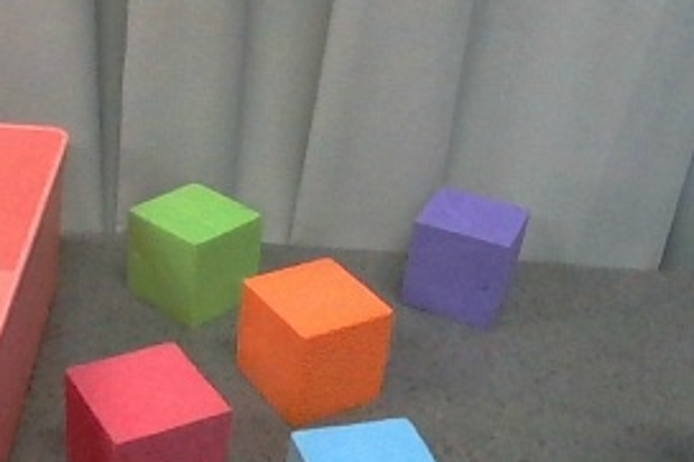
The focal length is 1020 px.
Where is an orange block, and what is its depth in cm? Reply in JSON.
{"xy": [315, 330], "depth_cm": 53.1}
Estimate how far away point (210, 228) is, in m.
0.616
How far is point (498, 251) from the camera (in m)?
0.622
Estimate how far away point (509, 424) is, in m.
0.572
